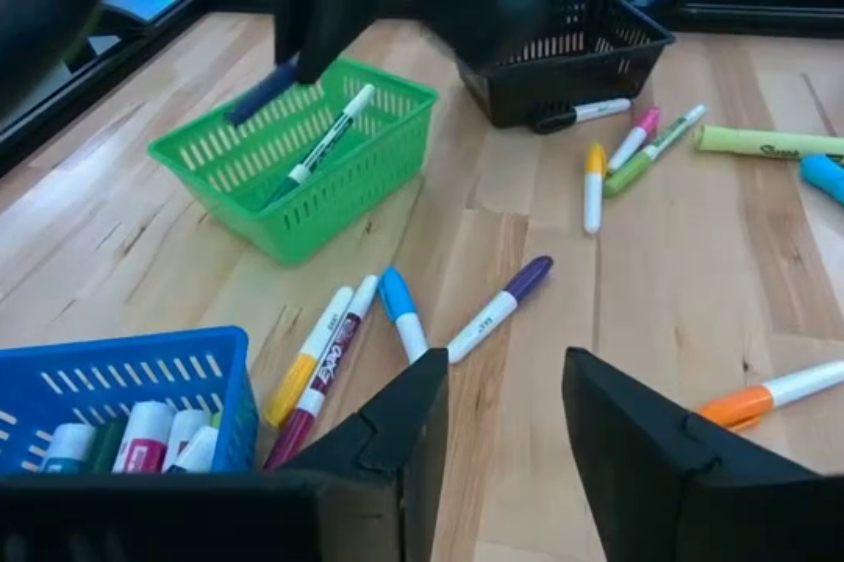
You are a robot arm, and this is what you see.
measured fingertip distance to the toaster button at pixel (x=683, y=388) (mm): Not found
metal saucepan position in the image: No metal saucepan visible
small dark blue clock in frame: False
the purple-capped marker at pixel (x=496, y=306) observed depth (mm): 274
